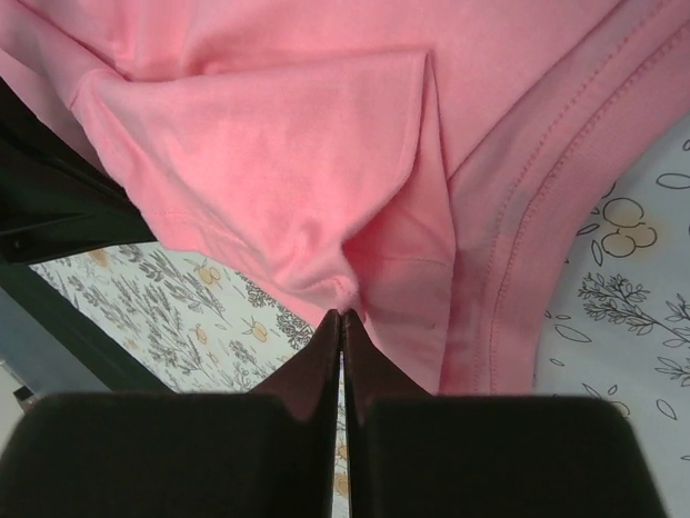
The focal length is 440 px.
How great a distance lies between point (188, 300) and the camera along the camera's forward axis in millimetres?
290

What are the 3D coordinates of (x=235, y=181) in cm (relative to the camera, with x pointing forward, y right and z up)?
(17.3, -4.4, 3.1)

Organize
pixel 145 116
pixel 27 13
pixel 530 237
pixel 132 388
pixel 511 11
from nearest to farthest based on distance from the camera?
pixel 511 11, pixel 530 237, pixel 145 116, pixel 27 13, pixel 132 388

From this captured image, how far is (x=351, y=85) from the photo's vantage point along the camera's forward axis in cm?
14.0

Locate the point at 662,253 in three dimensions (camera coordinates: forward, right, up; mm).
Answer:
(118, 87, 1)

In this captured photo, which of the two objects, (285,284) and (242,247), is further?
(242,247)

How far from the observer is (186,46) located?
16.9 cm

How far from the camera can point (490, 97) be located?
12.3 cm

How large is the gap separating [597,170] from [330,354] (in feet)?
0.28

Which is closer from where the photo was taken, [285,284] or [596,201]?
[596,201]

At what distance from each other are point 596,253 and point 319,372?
0.09 metres

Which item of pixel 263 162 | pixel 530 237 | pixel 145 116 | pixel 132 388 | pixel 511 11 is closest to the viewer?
pixel 511 11

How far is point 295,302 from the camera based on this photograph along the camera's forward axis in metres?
0.21

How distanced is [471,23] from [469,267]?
7.6 cm

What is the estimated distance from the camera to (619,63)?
0.343ft

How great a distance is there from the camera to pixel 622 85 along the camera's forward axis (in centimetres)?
10.6

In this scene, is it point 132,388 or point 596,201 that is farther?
point 132,388

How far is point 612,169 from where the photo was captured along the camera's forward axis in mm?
115

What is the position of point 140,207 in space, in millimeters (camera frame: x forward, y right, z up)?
(231, -108, 27)

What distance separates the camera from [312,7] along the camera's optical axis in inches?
5.51

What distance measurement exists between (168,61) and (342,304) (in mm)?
135

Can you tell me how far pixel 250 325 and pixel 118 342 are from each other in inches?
8.88

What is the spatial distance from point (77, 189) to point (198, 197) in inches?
3.00
